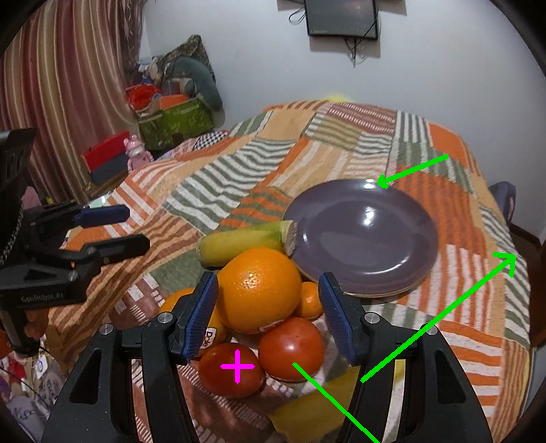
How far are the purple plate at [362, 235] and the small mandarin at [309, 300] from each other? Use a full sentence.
A straight line from the purple plate at [362, 235] to the small mandarin at [309, 300] would be 0.115 metres long.
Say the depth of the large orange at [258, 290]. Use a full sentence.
The depth of the large orange at [258, 290] is 0.124 metres.
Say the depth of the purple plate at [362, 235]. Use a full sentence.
From the lens, the purple plate at [362, 235] is about 0.234 metres away.
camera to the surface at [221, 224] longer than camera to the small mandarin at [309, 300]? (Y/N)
Y.
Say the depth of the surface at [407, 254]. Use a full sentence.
The surface at [407, 254] appears at a camera distance of 0.195 metres.
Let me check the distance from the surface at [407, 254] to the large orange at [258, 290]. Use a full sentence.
Going straight from the surface at [407, 254] to the large orange at [258, 290] covers 0.175 metres.
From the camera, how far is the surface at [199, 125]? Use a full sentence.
The estimated depth of the surface at [199, 125] from the camera is 1.422 metres.
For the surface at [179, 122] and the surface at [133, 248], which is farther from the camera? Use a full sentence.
Of the surface at [179, 122] and the surface at [133, 248], the more remote from the camera is the surface at [179, 122].
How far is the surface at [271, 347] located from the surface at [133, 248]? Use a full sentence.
Measured in 3D, the distance from the surface at [271, 347] to the surface at [133, 248] is 0.120 metres.
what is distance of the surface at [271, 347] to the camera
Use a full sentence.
The camera sees the surface at [271, 347] at a depth of 0.124 metres.
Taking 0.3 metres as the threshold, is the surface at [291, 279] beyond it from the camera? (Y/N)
N.
